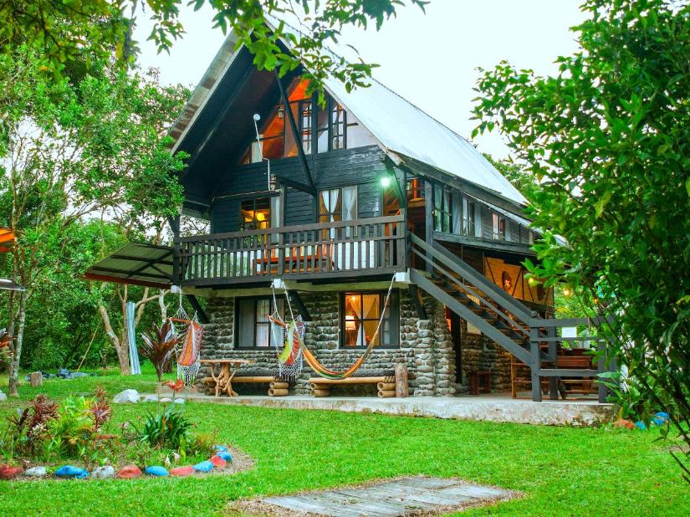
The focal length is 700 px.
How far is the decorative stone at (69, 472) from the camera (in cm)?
715.2
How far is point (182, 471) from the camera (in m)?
7.402
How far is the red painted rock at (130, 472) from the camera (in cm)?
724.8
